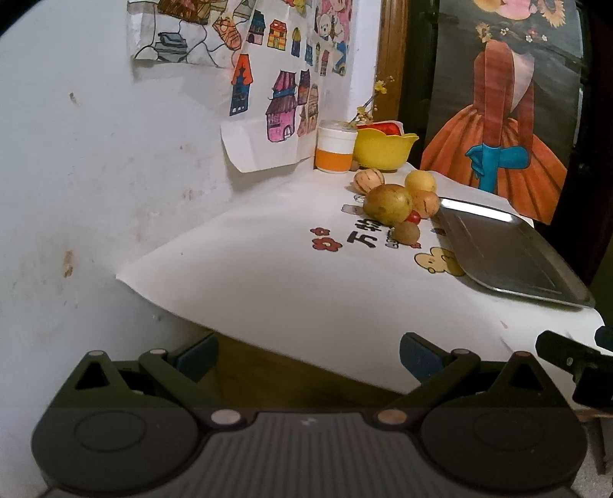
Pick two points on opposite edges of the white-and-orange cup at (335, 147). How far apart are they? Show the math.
True size ≈ 7.6 cm
Edge pixels: (316, 145), (353, 149)
Size in the image = √((353 − 316)² + (149 − 145)²) = 37 px
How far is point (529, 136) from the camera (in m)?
0.70
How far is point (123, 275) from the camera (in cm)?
19.5
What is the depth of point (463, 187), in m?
0.63
